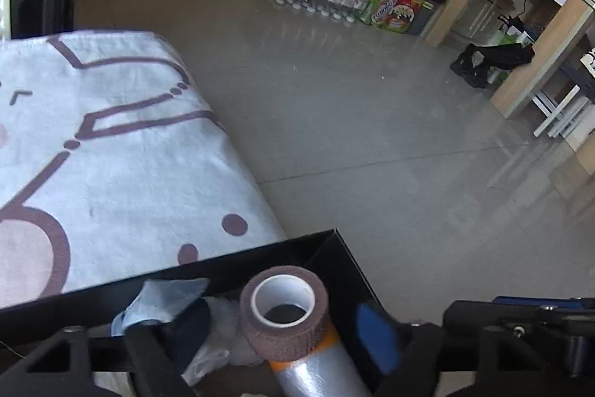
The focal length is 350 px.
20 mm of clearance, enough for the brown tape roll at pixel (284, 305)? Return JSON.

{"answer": false}

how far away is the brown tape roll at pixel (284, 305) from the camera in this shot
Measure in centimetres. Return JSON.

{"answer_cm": 16.0}

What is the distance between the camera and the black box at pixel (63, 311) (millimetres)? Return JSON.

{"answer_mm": 125}

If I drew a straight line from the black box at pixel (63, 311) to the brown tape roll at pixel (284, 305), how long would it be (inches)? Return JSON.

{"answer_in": 4.0}

